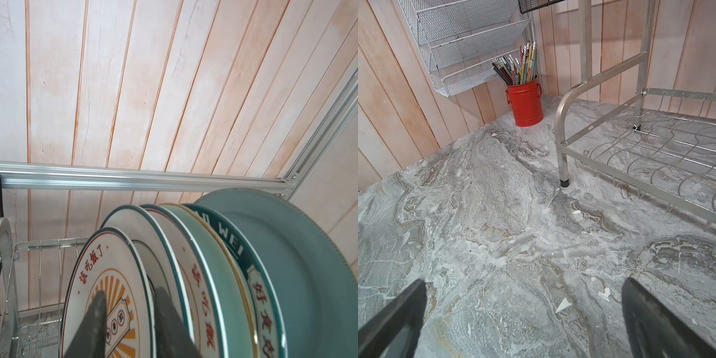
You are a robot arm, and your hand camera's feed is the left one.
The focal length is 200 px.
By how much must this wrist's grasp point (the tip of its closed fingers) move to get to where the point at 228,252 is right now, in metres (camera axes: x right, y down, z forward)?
(0.059, -0.001, 0.075)

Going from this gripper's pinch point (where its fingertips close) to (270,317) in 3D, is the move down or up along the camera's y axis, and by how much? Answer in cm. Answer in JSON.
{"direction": "down", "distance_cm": 4.0}

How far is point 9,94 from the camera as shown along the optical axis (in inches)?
9.74

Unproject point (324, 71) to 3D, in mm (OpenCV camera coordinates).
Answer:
(316, -228, 557)

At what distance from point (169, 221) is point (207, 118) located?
0.326 metres

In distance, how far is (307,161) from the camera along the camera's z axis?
2.190ft

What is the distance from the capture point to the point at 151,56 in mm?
339

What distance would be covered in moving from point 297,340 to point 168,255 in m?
0.150

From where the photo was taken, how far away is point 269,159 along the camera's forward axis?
63.1 cm

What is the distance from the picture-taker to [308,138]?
660 millimetres

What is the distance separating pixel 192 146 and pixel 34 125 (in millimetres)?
324

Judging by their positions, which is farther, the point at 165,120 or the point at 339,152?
the point at 339,152

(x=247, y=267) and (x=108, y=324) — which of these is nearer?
(x=108, y=324)

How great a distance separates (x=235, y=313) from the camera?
0.140 metres

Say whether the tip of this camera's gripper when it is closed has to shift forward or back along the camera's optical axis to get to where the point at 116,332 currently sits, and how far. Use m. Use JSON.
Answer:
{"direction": "forward", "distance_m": 0.048}

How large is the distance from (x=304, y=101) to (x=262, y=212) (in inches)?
17.13

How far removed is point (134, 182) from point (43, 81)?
8.70 inches

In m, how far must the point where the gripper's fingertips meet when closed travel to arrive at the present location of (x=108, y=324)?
0.084

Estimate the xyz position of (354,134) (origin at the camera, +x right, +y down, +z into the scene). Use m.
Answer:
(0.417, -0.103, 0.623)

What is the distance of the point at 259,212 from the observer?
25.3cm

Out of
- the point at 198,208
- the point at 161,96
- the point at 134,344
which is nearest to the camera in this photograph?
the point at 134,344

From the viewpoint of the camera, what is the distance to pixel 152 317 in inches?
4.37

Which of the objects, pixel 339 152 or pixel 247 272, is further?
pixel 339 152

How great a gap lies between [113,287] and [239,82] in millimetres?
442

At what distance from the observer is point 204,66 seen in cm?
40.1

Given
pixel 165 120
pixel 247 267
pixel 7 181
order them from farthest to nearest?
pixel 165 120, pixel 7 181, pixel 247 267

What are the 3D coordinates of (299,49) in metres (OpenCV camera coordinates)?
(0.237, -0.248, 0.493)
